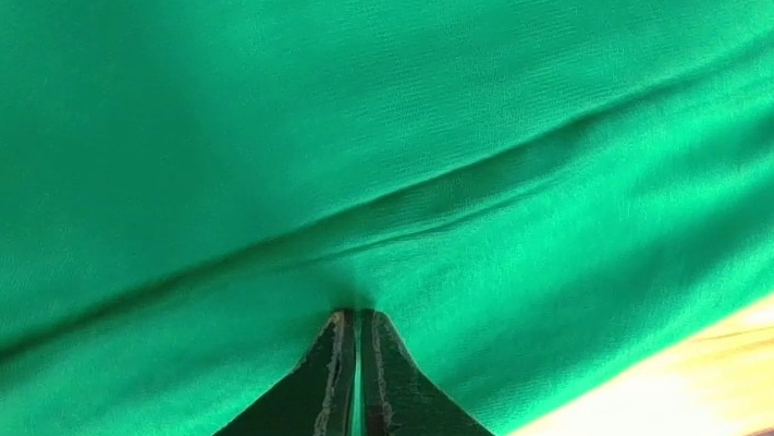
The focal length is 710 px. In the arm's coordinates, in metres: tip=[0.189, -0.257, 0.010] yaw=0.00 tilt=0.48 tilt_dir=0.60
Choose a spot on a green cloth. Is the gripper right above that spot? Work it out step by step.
Green cloth: at (115, 101)
Going straight down, the gripper lands at: (344, 307)
Offset right in the image: about -0.038 m
Offset up in the image: about 0.052 m
Image right, in the arm's axes = (cos(yaw), sin(yaw)) = (cos(0.00), sin(0.00)) = (1.000, 0.000)
Image up, in the arm's axes = (-sin(yaw), cos(yaw)) = (0.000, 1.000)
Move = offset right * image right + offset up * image up = -0.038 * (1.000, 0.000) + 0.052 * (0.000, 1.000) = (-0.038, 0.052) m
Goal = tip + move = (0.189, -0.257) + (-0.038, 0.052) = (0.151, -0.205) m
Distance to move = sqrt((-0.038)^2 + 0.052^2) = 0.064 m
Lined up (within 0.02 m)? 0.064 >= 0.02, so no
